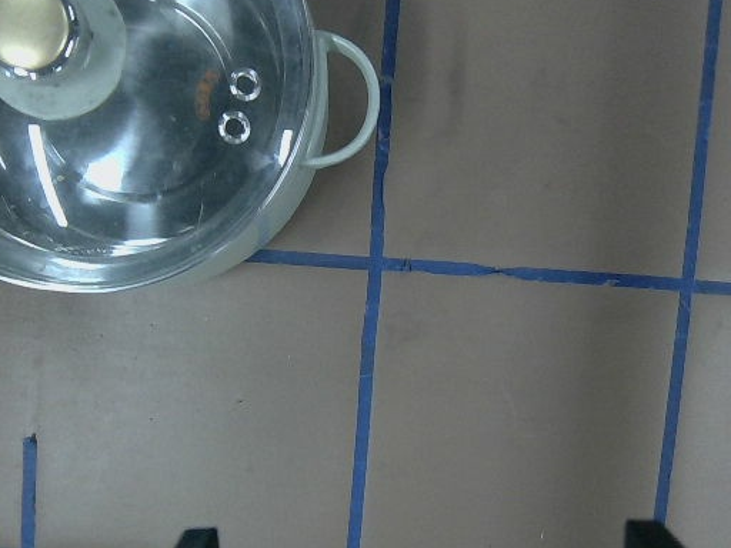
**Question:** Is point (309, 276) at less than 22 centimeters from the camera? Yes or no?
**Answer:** no

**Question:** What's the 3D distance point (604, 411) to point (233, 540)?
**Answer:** 299 millimeters

